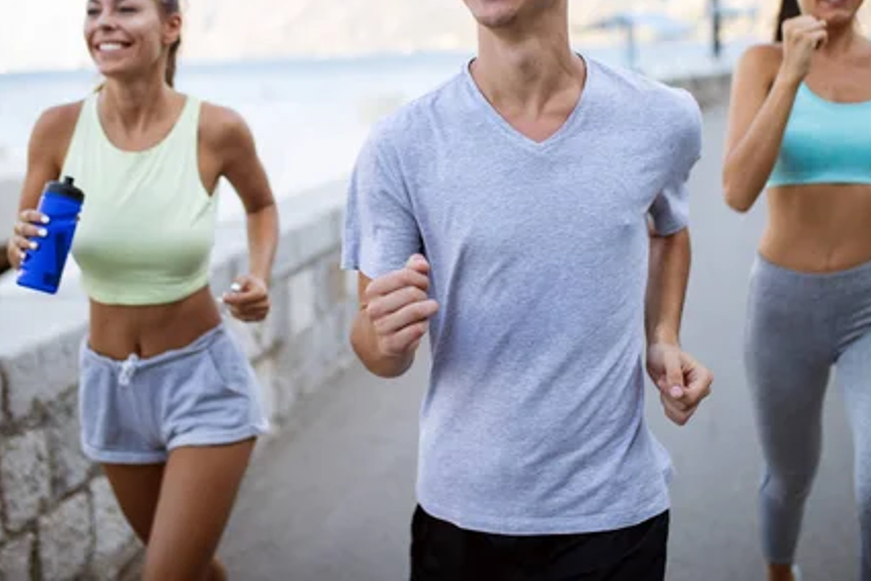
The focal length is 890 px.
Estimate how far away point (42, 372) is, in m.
3.104
